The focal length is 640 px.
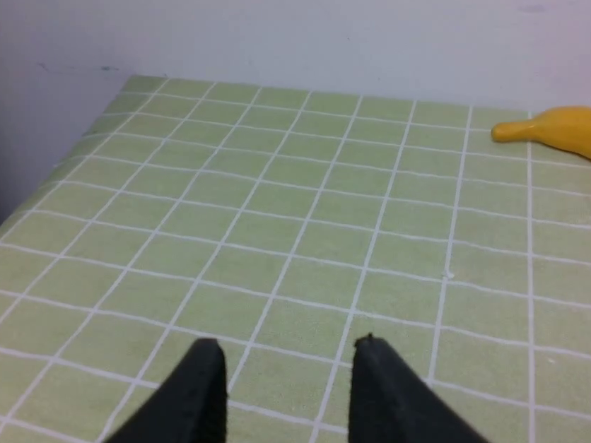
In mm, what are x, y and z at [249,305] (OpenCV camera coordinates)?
(-26, 48, 361)

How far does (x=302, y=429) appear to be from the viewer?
0.29 metres

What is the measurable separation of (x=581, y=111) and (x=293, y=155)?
22.1 centimetres

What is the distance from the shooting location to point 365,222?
0.43m

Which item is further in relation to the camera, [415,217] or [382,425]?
[415,217]

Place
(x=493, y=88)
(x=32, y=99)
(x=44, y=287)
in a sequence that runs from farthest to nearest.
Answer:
(x=32, y=99)
(x=493, y=88)
(x=44, y=287)

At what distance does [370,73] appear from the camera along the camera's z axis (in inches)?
22.69

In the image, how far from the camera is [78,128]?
2.269 ft

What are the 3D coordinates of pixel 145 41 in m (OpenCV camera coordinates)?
(-0.143, -0.172, 0.607)

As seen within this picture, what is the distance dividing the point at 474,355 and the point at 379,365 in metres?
0.25

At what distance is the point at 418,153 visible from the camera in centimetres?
50.2

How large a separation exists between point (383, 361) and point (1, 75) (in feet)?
2.23

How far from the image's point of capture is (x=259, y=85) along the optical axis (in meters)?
0.61

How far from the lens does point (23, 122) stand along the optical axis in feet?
2.32

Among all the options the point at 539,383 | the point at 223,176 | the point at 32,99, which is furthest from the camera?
the point at 32,99

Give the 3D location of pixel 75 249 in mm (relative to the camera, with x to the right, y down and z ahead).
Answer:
(-140, 18, 402)

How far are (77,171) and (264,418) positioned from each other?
0.27m

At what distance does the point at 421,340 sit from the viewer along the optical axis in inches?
13.41

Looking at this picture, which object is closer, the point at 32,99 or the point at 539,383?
the point at 539,383

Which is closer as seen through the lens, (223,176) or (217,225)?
(217,225)

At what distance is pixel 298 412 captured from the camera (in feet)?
0.99

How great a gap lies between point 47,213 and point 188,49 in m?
0.24

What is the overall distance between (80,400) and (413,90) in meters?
0.40
